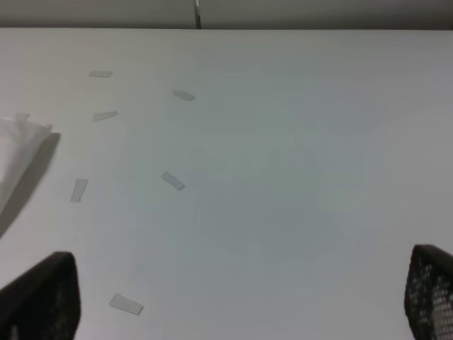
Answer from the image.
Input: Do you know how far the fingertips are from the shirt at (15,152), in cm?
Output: About 43.8 cm
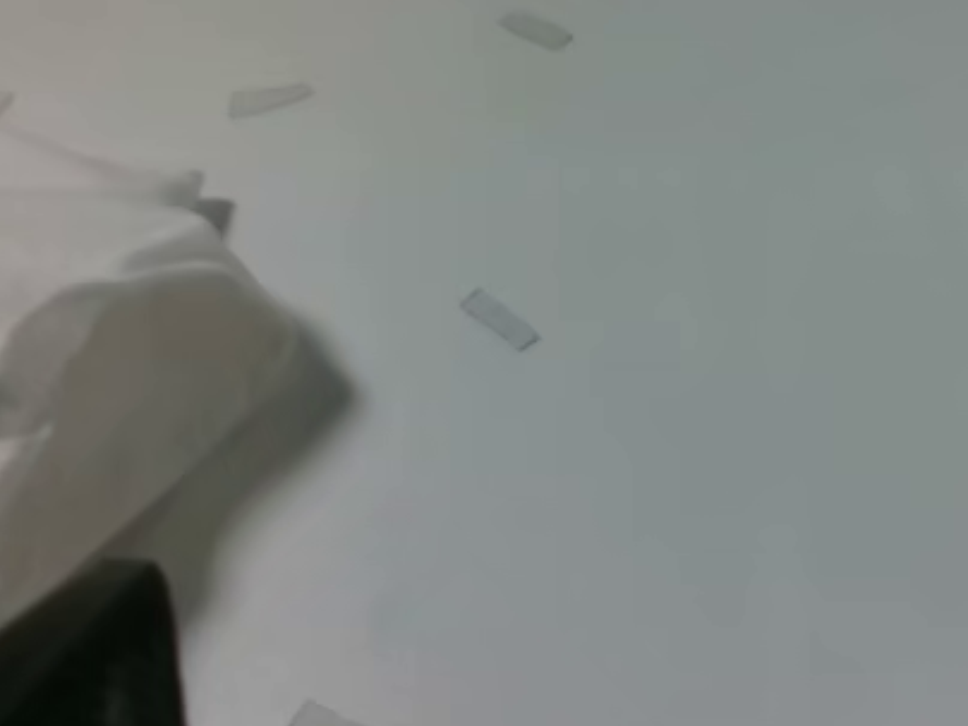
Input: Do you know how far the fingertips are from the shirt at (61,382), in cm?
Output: About 28.5 cm
